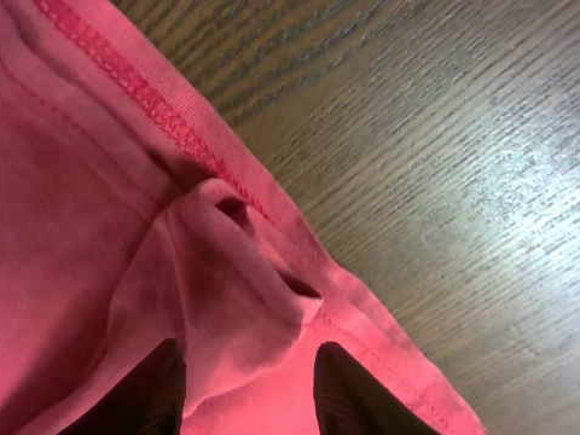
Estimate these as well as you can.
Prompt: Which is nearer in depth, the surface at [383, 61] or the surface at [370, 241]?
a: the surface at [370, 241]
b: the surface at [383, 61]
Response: b: the surface at [383, 61]

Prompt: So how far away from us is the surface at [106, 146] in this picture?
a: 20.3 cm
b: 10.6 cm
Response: b: 10.6 cm

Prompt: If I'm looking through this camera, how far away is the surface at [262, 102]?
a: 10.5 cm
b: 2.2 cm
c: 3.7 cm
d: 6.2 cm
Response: a: 10.5 cm

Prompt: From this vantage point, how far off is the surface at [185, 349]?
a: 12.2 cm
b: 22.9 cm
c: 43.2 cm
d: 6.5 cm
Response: a: 12.2 cm

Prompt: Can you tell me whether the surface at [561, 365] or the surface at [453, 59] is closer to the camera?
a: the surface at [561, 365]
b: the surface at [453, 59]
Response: b: the surface at [453, 59]

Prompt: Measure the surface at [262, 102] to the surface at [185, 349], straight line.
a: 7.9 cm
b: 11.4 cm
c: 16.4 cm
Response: a: 7.9 cm

